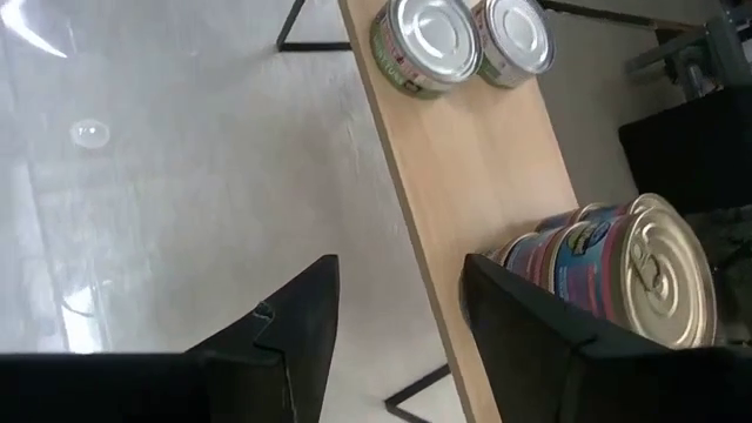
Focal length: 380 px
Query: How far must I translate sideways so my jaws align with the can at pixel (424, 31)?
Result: Right: 3 centimetres
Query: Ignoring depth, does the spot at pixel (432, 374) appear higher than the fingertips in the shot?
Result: No
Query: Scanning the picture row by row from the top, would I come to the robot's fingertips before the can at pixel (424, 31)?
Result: No
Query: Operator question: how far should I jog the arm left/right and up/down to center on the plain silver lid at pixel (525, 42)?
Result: Right: 12 centimetres and up: 8 centimetres
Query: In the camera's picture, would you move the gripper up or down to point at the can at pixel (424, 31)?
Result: Up
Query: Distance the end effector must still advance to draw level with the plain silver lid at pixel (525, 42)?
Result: Roughly 27 centimetres
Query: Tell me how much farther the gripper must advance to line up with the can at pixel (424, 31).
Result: Roughly 21 centimetres
